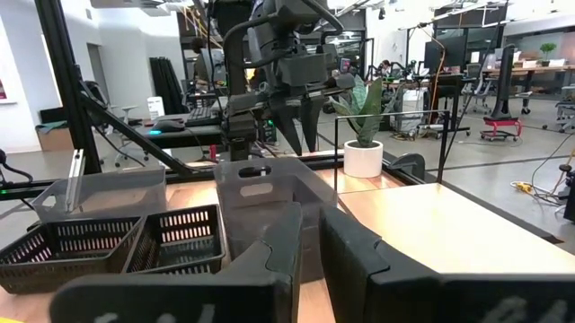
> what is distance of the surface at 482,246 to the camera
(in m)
0.383 m.
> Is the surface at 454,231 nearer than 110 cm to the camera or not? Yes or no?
Yes.
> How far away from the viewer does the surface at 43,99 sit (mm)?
3915 mm.
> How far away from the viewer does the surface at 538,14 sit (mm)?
4421 mm.
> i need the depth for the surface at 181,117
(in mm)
1277 mm.
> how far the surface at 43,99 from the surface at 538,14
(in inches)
287.1 in.
